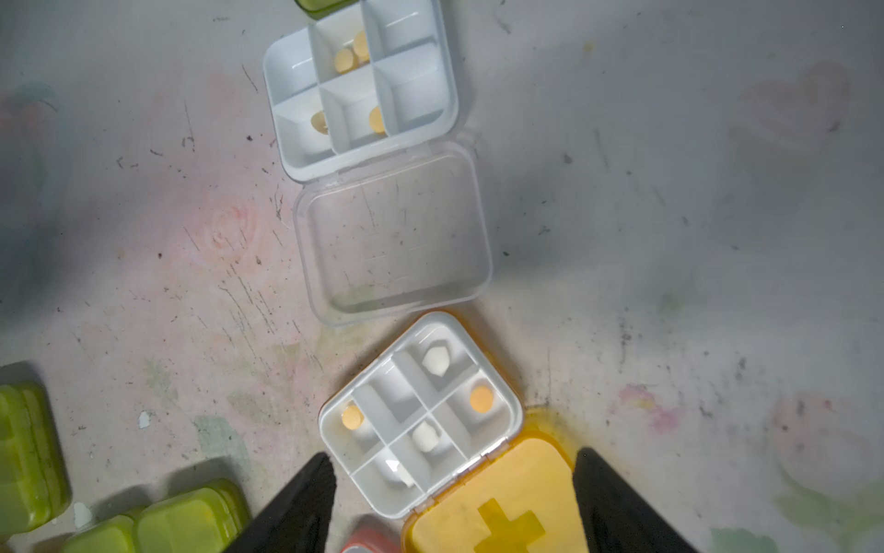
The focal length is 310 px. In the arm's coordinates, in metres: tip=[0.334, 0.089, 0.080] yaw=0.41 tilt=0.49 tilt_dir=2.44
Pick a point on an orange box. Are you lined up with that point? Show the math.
Orange box: pixel (420, 413)
Where the gripper would land: (473, 393)
Offset right in the picture ≈ -0.026 m
Offset up in the picture ≈ -0.009 m
Picture right, in the arm's axes = (cos(yaw), sin(yaw)) = (cos(0.41), sin(0.41)) = (0.917, 0.399)
Picture up, in the arm's axes = (-sin(yaw), cos(yaw)) = (-0.399, 0.917)
Move = offset right × picture right + offset up × picture up = -0.026 × (0.917, 0.399) + (-0.009) × (-0.399, 0.917) = (-0.020, -0.019) m
Target = tip + move = (0.334, 0.089) + (-0.020, -0.019) = (0.314, 0.070) m
Distance to move = √((-0.020)² + (-0.019)²) = 0.028 m
Lined up (within 0.02 m)? 0.028 ≥ 0.02, so no
